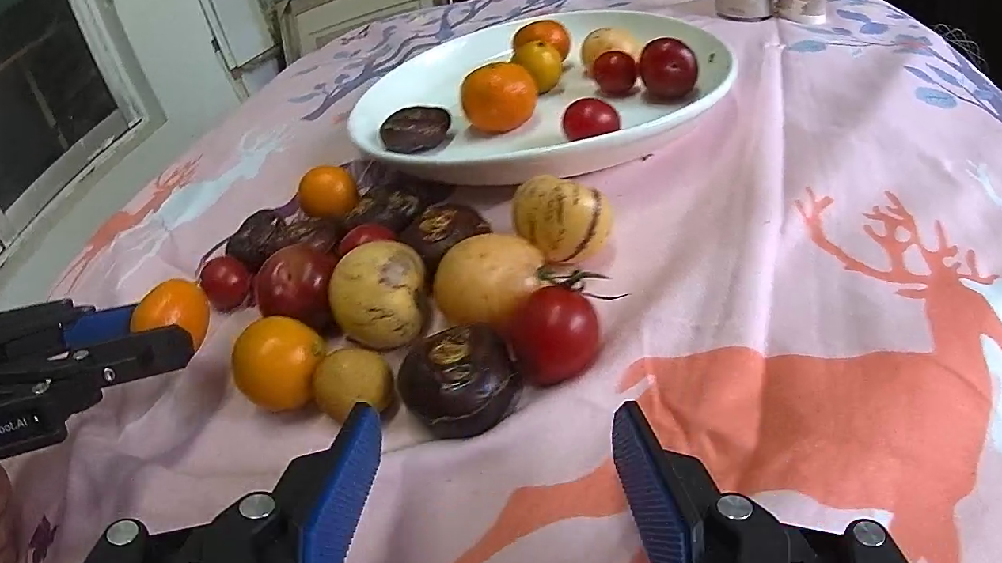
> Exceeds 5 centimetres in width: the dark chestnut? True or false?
False.
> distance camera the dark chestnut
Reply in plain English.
Maybe 14.8 centimetres.
